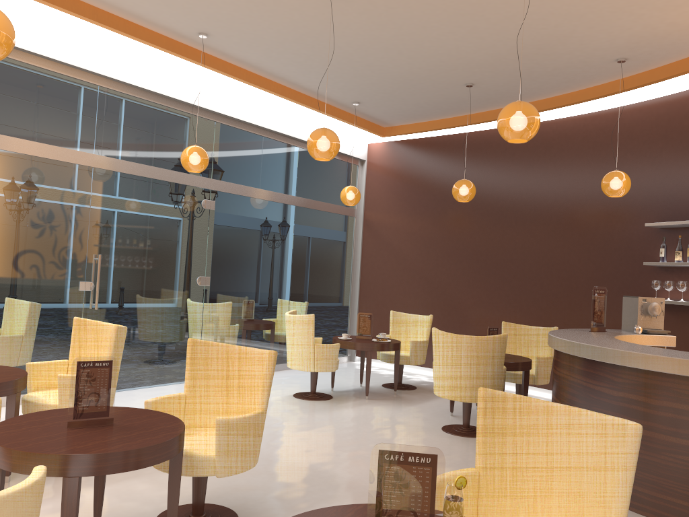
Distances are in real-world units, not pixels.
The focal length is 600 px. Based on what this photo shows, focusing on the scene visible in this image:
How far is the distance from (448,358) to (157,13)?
4.48 metres

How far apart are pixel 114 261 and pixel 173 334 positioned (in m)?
1.22

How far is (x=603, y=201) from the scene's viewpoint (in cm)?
760

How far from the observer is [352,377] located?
8.73 m

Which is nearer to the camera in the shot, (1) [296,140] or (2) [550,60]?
(2) [550,60]

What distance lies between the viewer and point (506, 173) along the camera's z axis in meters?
8.73

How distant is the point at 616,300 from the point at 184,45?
5.99 metres

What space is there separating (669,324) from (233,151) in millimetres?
5799

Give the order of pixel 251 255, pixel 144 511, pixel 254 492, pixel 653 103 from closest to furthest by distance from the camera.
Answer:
1. pixel 144 511
2. pixel 254 492
3. pixel 653 103
4. pixel 251 255

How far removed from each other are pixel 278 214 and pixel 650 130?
197 inches

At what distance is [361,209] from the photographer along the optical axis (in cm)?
1038

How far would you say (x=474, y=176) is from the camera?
9.09m

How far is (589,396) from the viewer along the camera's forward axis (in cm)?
417

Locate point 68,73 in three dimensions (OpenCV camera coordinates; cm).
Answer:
(-289, -194, 625)

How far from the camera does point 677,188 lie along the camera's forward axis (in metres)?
6.79

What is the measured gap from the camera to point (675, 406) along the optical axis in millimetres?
3619

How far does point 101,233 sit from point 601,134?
625cm

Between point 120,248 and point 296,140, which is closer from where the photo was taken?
point 120,248

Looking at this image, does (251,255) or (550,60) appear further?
(251,255)

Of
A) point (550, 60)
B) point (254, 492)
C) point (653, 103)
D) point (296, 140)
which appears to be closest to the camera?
point (254, 492)

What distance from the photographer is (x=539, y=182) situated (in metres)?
8.35

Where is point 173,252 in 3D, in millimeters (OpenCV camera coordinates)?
(-2115, -79, 7370)

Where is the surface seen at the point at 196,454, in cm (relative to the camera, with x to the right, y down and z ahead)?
(-80, 106, 324)
